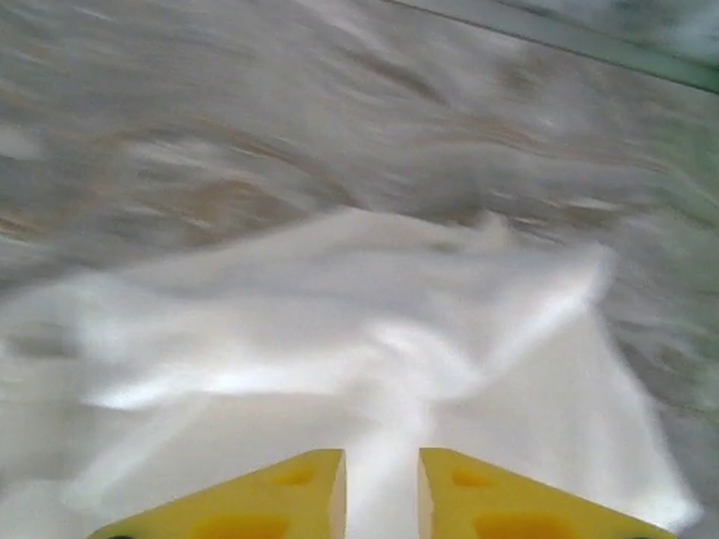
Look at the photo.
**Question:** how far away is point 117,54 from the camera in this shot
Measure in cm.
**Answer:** 24.1 centimetres

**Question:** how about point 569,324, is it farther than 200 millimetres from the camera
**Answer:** Yes

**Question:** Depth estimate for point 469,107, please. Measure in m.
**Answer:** 0.334 metres

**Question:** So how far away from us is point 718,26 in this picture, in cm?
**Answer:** 44.7 centimetres

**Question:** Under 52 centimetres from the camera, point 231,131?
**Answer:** Yes

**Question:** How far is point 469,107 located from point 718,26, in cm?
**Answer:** 26.4 centimetres

